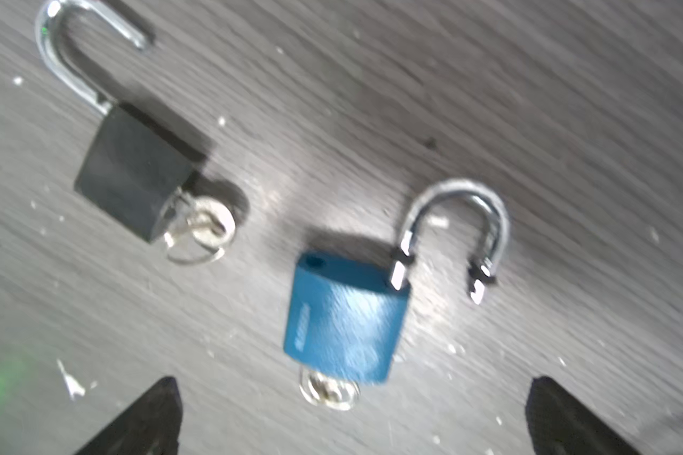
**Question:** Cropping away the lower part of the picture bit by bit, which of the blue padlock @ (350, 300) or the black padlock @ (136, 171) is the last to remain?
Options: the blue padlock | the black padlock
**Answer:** the black padlock

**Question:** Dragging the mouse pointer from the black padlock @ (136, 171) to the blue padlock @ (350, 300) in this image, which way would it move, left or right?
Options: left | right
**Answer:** right

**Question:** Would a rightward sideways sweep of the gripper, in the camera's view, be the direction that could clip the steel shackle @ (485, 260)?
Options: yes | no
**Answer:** yes

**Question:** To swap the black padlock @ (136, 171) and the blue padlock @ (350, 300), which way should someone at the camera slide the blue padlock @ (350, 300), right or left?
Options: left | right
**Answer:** left

